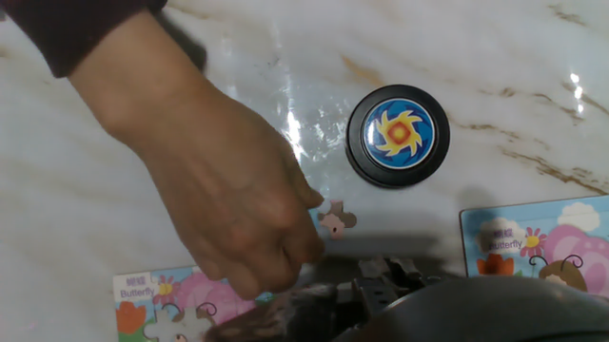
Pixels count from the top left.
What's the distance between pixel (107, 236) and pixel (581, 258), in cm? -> 36.2 cm
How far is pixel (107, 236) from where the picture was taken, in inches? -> 13.0 in
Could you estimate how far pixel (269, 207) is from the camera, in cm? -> 23.8 cm
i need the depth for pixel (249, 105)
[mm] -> 333 mm
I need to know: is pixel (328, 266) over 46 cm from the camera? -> No
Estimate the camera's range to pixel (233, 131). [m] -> 0.232 m
